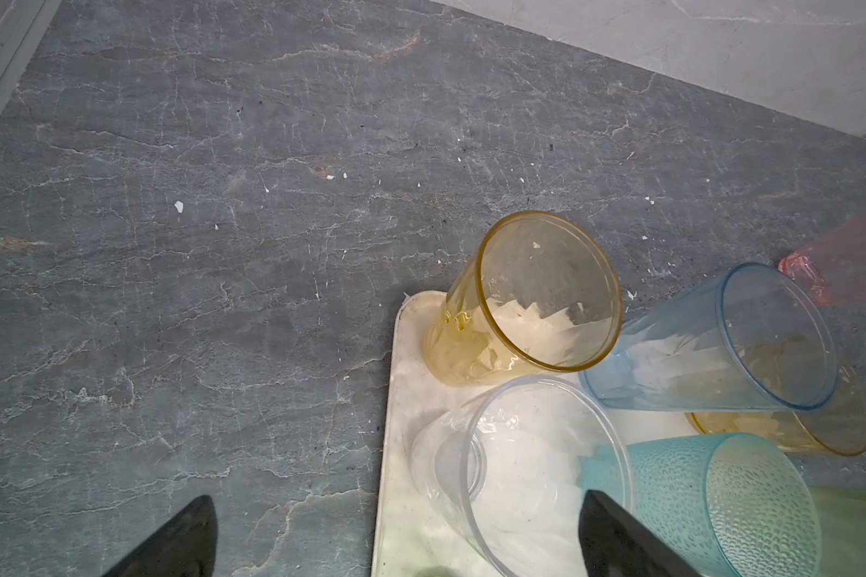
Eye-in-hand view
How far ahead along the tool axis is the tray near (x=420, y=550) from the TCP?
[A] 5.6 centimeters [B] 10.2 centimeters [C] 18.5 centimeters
[B]
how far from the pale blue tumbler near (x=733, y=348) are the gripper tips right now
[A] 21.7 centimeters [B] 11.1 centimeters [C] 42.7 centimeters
[A]
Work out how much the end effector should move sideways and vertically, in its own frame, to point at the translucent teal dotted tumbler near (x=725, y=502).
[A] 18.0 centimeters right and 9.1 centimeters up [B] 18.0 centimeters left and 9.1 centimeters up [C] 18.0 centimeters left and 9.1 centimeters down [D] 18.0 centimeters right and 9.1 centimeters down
[D]
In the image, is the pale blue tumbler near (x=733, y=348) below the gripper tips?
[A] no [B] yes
[A]
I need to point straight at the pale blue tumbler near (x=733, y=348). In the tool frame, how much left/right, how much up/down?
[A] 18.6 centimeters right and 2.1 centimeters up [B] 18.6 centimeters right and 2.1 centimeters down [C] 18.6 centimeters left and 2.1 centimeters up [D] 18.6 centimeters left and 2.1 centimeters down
[B]
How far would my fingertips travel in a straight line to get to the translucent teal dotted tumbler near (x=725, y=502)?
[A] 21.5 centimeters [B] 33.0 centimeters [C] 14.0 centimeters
[A]
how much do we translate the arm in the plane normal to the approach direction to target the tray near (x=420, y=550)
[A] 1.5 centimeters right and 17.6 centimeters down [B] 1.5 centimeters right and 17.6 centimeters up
[A]
